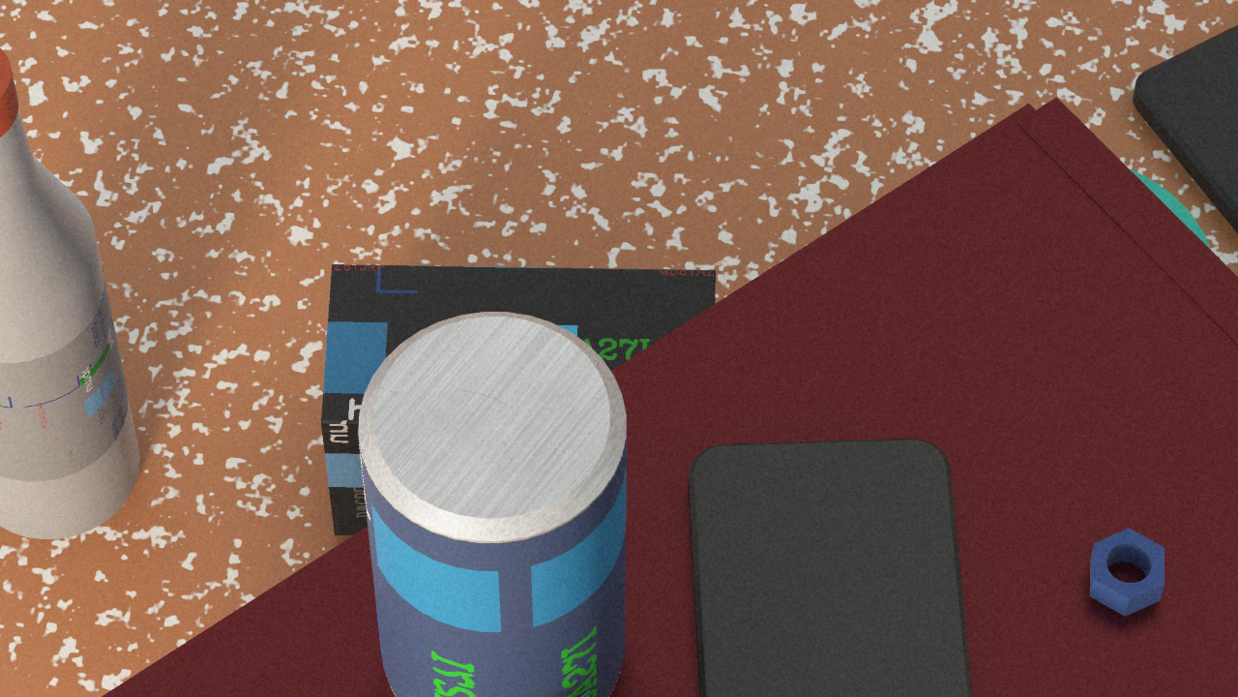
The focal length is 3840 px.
The scene depth at the can @ x=496, y=510 is 92.6 cm.
The distance between the lens and the nut @ x=1132, y=553 is 105.4 cm.
In the real scene, the spot at pixel x=855, y=238 and the nut @ x=1132, y=553 are separated by 13.0 cm, point to point.
In the real scene, the can @ x=496, y=510 and the spot at pixel x=613, y=429 are separated by 3.7 cm, point to point.
Of the two, the spot at pixel x=397, y=282 and the spot at pixel x=1011, y=685, the one nearest the camera is the spot at pixel x=1011, y=685.
The spot at pixel x=697, y=106 and the spot at pixel x=397, y=282 are 18.4 cm apart.
